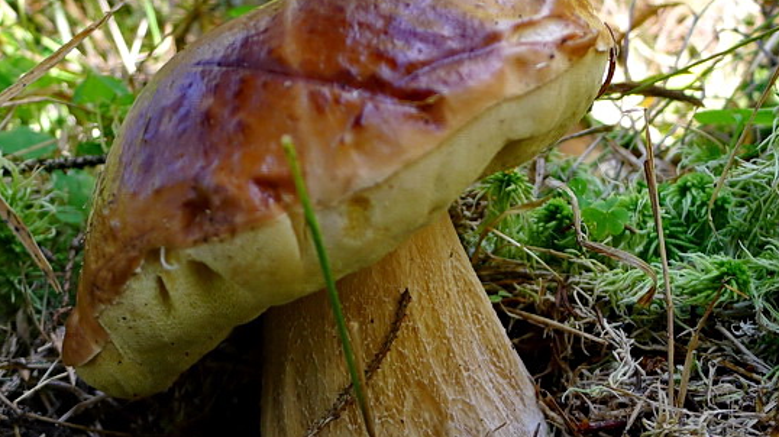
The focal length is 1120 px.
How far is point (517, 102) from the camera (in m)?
0.243
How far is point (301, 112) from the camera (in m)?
0.239
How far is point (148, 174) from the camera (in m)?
0.251
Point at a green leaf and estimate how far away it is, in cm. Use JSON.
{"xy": [736, 116], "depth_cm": 37.4}
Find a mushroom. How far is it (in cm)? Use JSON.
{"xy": [375, 204], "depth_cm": 23.6}
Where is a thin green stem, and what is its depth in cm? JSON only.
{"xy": [339, 314], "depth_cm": 23.2}
